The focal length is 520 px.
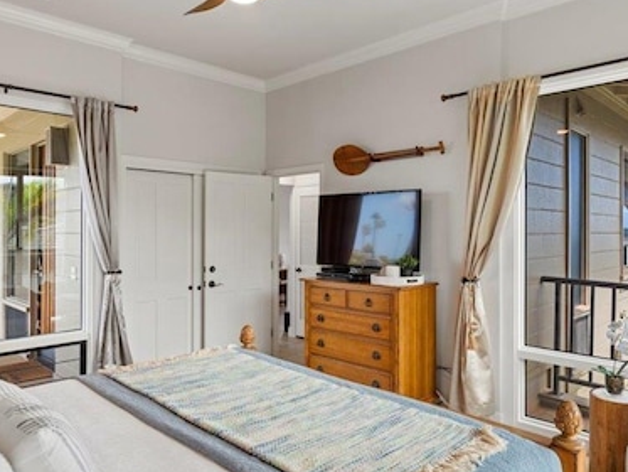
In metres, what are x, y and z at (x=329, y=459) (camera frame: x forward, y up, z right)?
(1.55, -0.66, 0.05)

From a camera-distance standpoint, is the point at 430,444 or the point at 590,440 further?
the point at 590,440

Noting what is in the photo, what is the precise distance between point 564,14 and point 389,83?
57.3 inches

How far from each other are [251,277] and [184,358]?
262 centimetres

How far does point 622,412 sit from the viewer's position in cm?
264

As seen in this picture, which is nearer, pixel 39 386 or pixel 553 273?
pixel 39 386

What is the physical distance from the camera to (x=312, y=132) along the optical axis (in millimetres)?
5028

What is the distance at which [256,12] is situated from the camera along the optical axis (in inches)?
150

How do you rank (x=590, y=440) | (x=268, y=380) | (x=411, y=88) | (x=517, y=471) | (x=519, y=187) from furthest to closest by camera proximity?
1. (x=411, y=88)
2. (x=519, y=187)
3. (x=590, y=440)
4. (x=268, y=380)
5. (x=517, y=471)

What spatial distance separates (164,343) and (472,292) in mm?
2787

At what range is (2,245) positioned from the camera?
13.2ft

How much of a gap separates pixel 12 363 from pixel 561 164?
14.3ft

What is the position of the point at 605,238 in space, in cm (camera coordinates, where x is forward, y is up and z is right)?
(392, -2, 228)

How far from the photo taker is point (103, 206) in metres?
4.25

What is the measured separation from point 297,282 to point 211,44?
360 centimetres

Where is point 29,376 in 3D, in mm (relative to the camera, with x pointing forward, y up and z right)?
(4093, -1058, -2130)

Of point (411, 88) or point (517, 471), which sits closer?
point (517, 471)

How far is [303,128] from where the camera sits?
511 centimetres

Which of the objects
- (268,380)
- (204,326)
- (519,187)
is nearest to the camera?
(268,380)

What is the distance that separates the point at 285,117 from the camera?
5334 mm

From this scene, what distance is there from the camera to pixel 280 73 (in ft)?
17.2

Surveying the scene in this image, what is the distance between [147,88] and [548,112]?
3.34 metres

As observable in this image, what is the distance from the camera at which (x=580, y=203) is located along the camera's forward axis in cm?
391
